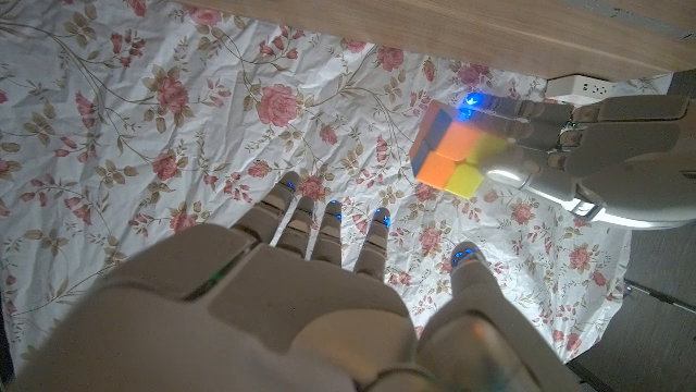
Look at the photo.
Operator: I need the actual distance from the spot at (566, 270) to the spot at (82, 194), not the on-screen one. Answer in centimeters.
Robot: 125.9cm
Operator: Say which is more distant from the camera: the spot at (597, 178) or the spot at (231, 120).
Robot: the spot at (231, 120)
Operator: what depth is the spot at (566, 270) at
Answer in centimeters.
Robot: 77.9cm
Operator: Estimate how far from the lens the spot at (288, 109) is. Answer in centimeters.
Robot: 51.7cm
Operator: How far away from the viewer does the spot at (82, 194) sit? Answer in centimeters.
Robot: 46.7cm
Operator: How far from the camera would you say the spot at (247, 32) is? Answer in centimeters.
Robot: 47.1cm
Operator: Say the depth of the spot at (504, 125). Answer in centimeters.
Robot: 23.9cm
